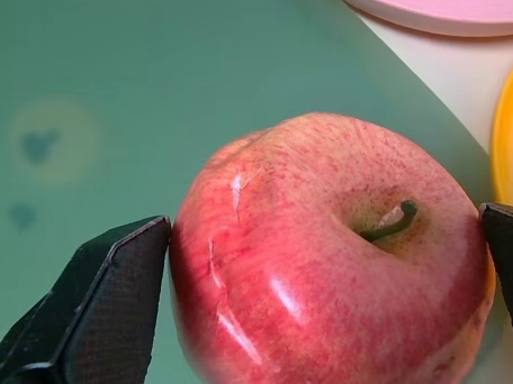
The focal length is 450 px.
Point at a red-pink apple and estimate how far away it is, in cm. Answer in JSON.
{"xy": [321, 279], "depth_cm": 7.8}
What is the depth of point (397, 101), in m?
0.207
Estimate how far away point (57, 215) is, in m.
0.179
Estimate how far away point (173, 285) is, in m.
0.094
